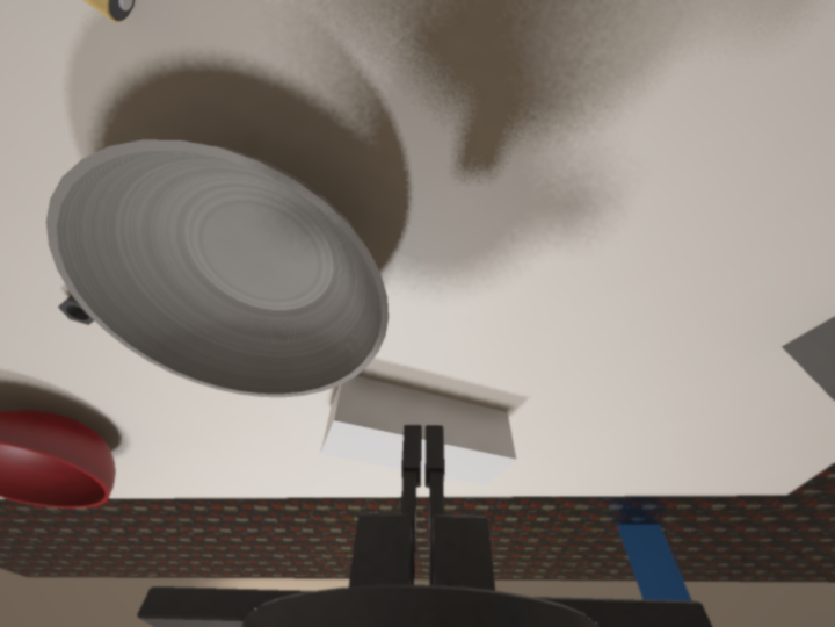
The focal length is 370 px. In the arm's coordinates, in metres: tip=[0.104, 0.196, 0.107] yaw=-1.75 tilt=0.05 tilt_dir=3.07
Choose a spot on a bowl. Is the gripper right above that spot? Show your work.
Bowl: pixel (218, 267)
Spot straight below the gripper: (424, 289)
Error right in the image: about -0.101 m
Error up in the image: about 0.015 m
Image right, in the arm's axes = (cos(yaw), sin(yaw)) = (cos(-1.75), sin(-1.75)) = (-0.178, -0.984)
Image up, in the arm's axes = (-sin(yaw), cos(yaw)) = (0.984, -0.178)
Move = error right * image right + error up * image up = -0.101 * (-0.178, -0.984) + 0.015 * (0.984, -0.178) = (0.033, 0.097) m
Goal = tip + move = (0.104, 0.196) + (0.033, 0.097) = (0.137, 0.293) m
Length of the move = sqrt(0.033^2 + 0.097^2) = 0.102 m
Lined up (within 0.02 m)? 0.102 >= 0.02, so no
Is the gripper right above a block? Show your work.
Block: pixel (392, 406)
Spot straight below the gripper: (424, 289)
Error right in the image: about -0.020 m
Error up in the image: about -0.082 m
Image right, in the arm's axes = (cos(yaw), sin(yaw)) = (cos(-1.75), sin(-1.75)) = (-0.178, -0.984)
Image up, in the arm's axes = (-sin(yaw), cos(yaw)) = (0.984, -0.178)
Move = error right * image right + error up * image up = -0.020 * (-0.178, -0.984) + (-0.082) * (0.984, -0.178) = (-0.077, 0.034) m
Goal = tip + move = (0.104, 0.196) + (-0.077, 0.034) = (0.027, 0.230) m
Length of the move = sqrt((-0.077)^2 + 0.034^2) = 0.084 m
Lined up (within 0.02 m)? 0.084 >= 0.02, so no
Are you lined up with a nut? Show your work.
Nut: pixel (74, 311)
Spot straight below the gripper: (424, 289)
Error right in the image: about -0.190 m
Error up in the image: about -0.013 m
Image right, in the arm's axes = (cos(yaw), sin(yaw)) = (cos(-1.75), sin(-1.75)) = (-0.178, -0.984)
Image up, in the arm's axes = (-sin(yaw), cos(yaw)) = (0.984, -0.178)
Move = error right * image right + error up * image up = -0.190 * (-0.178, -0.984) + (-0.013) * (0.984, -0.178) = (0.021, 0.189) m
Goal = tip + move = (0.104, 0.196) + (0.021, 0.189) = (0.125, 0.385) m
Length of the move = sqrt(0.021^2 + 0.189^2) = 0.190 m
Lined up (within 0.02 m)? 0.190 >= 0.02, so no
